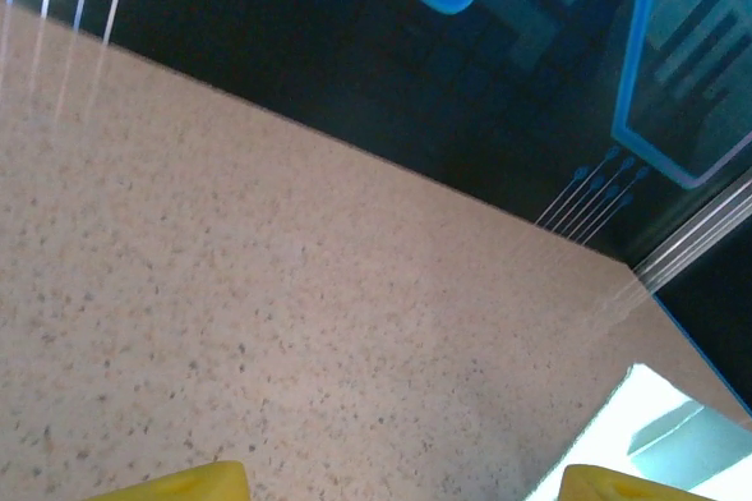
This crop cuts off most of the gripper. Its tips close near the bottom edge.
- How far is the paper box @ (670, 428) from me, looking through this camera? Use millimeters.
= 226
- Am I to the right of the paper box @ (670, 428), meaning I should slide left?
= Nope
